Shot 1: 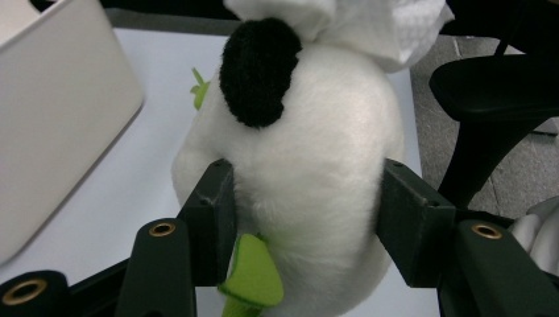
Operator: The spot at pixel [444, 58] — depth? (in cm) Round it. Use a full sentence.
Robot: The picture puts the spot at pixel [444, 58] at a depth of 141 cm.
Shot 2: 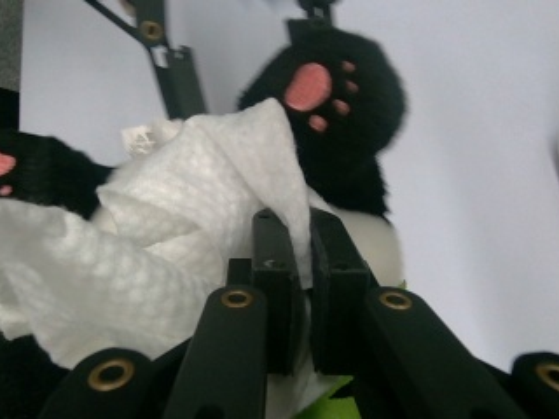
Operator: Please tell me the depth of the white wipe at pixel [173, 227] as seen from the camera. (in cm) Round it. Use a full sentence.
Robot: In camera coordinates, the white wipe at pixel [173, 227] has a depth of 11 cm.
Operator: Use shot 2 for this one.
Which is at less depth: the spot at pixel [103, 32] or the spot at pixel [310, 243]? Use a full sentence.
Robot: Comparing the spot at pixel [103, 32] with the spot at pixel [310, 243], the nearer to the camera is the spot at pixel [310, 243].
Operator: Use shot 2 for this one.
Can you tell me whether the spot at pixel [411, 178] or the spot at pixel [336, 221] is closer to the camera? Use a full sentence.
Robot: Of the spot at pixel [411, 178] and the spot at pixel [336, 221], nearest the camera position is the spot at pixel [336, 221].
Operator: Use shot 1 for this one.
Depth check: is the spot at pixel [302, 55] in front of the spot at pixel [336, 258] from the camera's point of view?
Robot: no
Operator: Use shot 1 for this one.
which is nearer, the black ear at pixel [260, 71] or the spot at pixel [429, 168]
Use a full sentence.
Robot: For the black ear at pixel [260, 71] versus the spot at pixel [429, 168], closer to the camera is the black ear at pixel [260, 71].
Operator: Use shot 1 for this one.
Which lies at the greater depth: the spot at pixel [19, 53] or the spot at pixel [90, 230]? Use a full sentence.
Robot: Comparing the spot at pixel [19, 53] with the spot at pixel [90, 230], the object at greater depth is the spot at pixel [90, 230].
